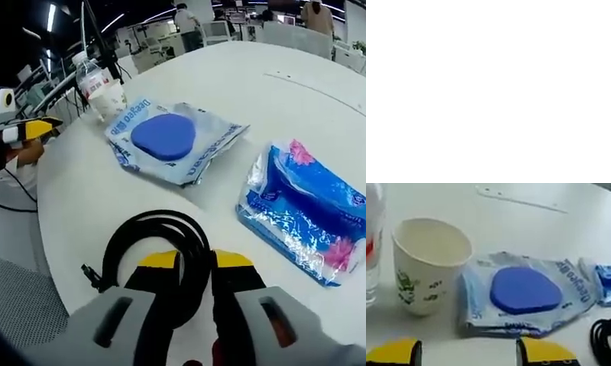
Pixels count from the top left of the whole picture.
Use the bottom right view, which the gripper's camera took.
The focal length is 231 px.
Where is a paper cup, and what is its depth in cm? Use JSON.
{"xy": [430, 265], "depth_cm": 17.8}
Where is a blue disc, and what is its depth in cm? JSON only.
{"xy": [523, 292], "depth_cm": 28.5}
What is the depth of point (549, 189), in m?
0.797
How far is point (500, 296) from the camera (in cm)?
26.7
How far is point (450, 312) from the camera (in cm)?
24.2
